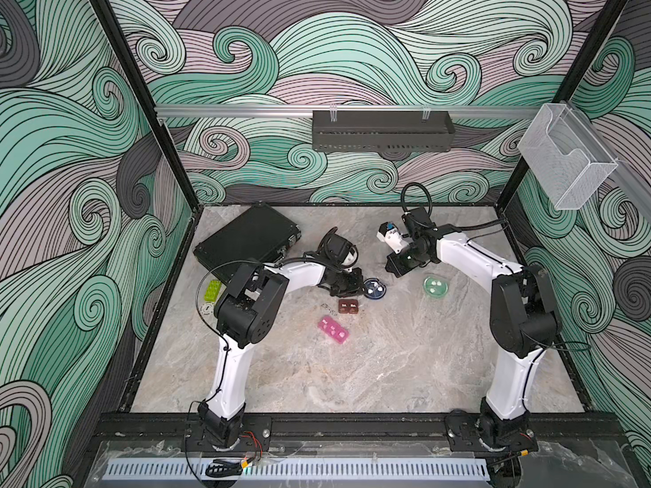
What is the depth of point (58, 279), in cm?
66.7
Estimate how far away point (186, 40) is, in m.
0.836
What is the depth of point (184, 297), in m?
0.986
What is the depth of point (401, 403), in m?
0.798
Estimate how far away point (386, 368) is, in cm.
85.5
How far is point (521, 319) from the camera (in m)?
0.511
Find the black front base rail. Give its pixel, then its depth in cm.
(362, 425), 77.3 cm
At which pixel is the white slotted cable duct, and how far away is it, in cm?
(258, 469), 71.2 cm
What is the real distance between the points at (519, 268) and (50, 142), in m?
0.917
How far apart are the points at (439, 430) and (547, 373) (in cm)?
33.3
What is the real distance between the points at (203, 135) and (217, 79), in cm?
20.9
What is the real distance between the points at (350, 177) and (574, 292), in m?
0.774
